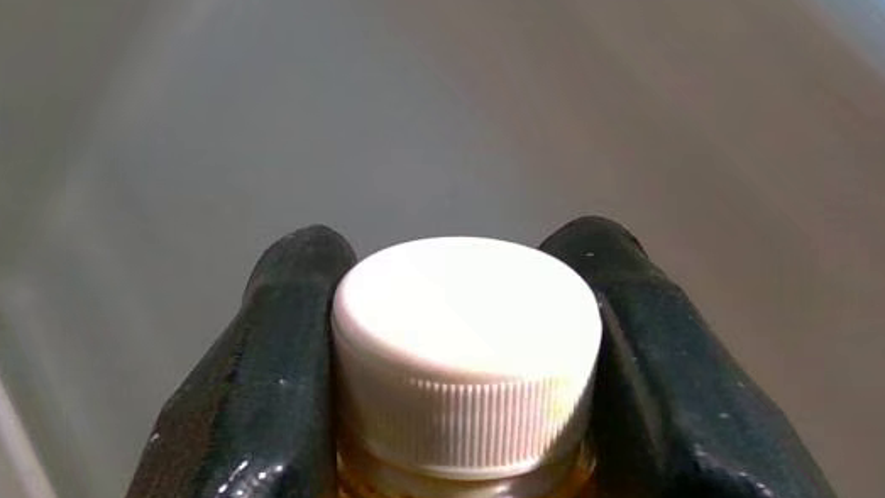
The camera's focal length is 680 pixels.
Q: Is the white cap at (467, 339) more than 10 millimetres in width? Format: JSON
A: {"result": true}
